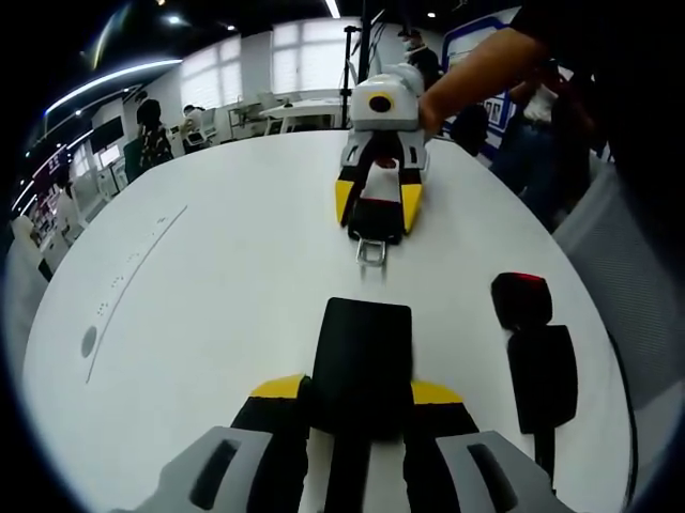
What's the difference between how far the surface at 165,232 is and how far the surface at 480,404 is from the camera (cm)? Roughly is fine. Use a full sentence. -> From the viewpoint, the surface at 165,232 is farther than the surface at 480,404 by approximately 12 centimetres.
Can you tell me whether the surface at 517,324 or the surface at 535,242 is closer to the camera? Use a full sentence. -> Between the surface at 535,242 and the surface at 517,324, the nearer to the camera turns out to be the surface at 517,324.
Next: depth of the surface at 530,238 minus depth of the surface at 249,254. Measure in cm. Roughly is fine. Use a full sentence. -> The surface at 530,238 sits deeper in the scene than the surface at 249,254, by 4 centimetres.
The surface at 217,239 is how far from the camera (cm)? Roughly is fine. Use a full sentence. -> Seen from the camera, the surface at 217,239 lies at a depth of 22 centimetres.
